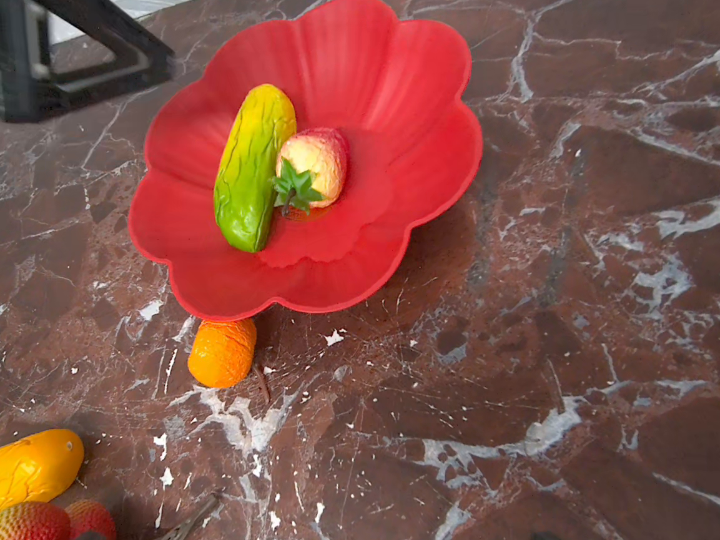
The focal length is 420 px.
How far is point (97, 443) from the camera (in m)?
0.312
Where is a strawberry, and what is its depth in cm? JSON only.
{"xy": [25, 534], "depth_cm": 22.3}
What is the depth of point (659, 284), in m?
0.234
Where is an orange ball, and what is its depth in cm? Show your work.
Position in the image: (225, 342)
Edge pixels: (216, 388), (226, 322)
Span in the image = √((226 − 216)² + (388 − 322)²) = 67 px
Real span ≈ 3.9 cm
Distance from the camera = focal length × real span ÷ span in the image = 420 × 3.9 ÷ 67 = 24.4 cm
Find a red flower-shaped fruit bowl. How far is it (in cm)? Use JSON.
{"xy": [371, 74], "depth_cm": 32.8}
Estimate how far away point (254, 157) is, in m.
0.307
